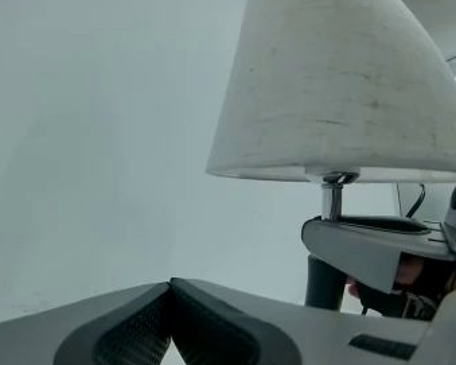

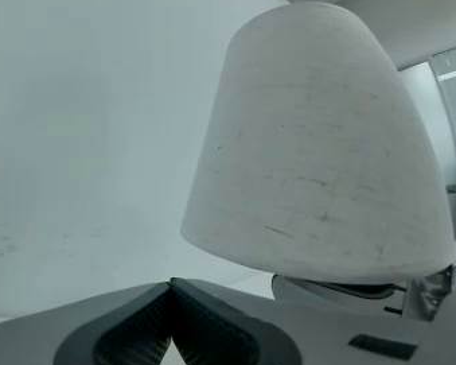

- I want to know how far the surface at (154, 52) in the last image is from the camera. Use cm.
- around 43.1 cm
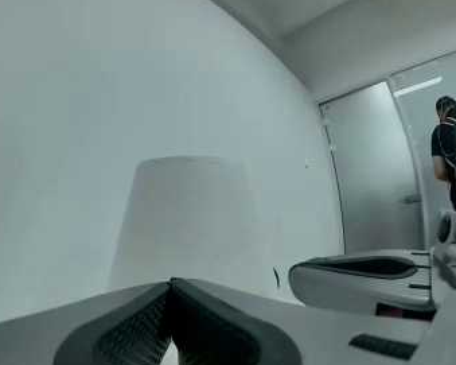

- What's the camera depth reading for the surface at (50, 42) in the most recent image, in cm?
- around 35.5 cm
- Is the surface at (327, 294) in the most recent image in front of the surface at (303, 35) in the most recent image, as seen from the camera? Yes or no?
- yes
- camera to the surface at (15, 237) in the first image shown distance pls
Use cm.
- around 22.7 cm
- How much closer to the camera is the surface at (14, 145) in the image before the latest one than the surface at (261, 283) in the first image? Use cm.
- 33.8 cm
